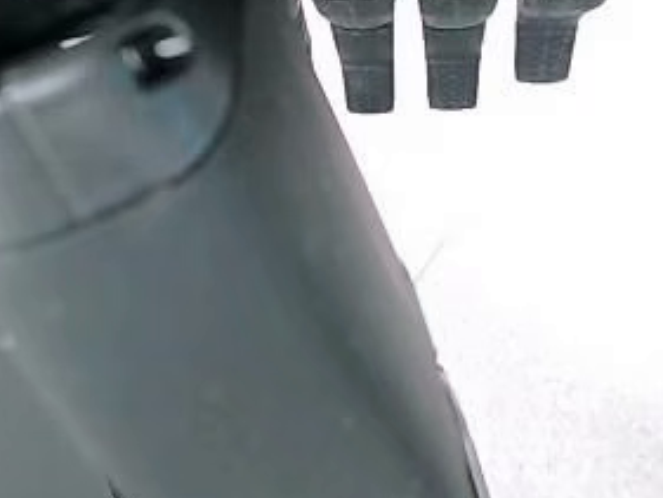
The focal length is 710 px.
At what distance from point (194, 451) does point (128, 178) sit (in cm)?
2.5

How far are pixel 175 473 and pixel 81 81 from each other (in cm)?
3.5

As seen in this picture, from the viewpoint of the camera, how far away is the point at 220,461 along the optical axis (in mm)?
64

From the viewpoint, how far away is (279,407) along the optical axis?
6.2 centimetres

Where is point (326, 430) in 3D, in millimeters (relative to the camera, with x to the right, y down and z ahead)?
(-1, 16, 65)

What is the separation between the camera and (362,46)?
0.488 feet

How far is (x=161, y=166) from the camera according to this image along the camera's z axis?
0.052 m

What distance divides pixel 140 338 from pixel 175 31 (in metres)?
0.024

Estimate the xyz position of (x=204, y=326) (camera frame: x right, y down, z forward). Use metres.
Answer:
(-0.010, 0.006, 0.058)

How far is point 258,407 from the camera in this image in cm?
6.2

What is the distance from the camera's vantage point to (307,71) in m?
0.061

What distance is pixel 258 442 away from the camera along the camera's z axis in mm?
64

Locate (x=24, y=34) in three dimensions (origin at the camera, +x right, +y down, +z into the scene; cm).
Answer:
(-2.3, -1.6, 5.2)

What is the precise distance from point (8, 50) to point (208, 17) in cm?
1.5

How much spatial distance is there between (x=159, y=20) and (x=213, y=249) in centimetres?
1.7

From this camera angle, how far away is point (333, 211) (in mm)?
61

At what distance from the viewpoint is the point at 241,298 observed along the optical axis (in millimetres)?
57
